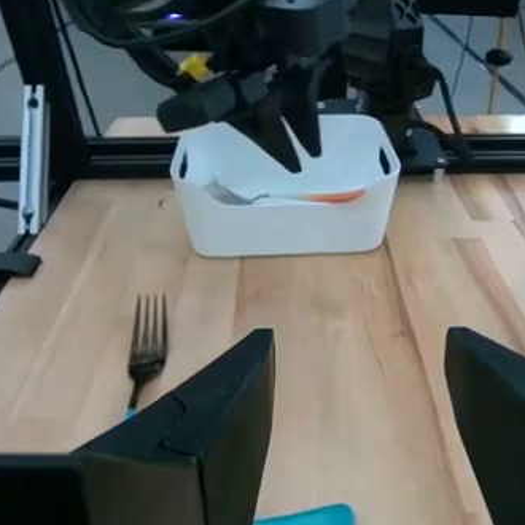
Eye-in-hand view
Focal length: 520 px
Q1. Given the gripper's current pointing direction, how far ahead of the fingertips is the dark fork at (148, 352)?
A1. 0.224 m

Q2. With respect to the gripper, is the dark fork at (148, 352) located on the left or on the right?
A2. Left

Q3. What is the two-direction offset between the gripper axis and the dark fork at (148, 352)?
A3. Left 0.133 m; down 0.137 m

